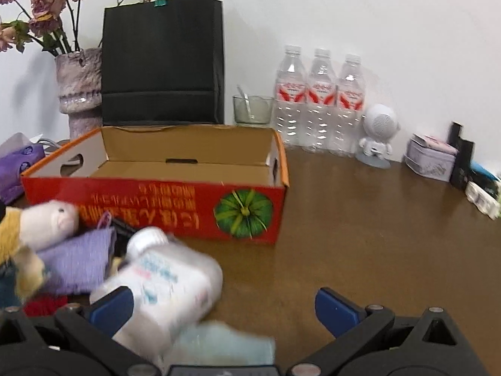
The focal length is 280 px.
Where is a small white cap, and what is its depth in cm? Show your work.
Position in the image: (148, 238)
Edge pixels: (126, 249), (163, 232)
Size in the image = sqrt((163 - 126)**2 + (249 - 232)**2) = 41 px
Actual size ~ 3.7 cm
Distance = focal length * actual size / size in the image = 280 * 3.7 / 41 = 25.3 cm
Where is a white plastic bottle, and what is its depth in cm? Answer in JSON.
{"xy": [290, 90], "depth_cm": 50.0}
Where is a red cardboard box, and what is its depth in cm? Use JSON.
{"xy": [189, 161], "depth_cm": 48.9}
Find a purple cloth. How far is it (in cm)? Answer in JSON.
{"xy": [76, 265], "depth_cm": 22.3}
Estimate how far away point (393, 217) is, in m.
0.352
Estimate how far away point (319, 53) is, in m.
0.466
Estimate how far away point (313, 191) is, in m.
0.409
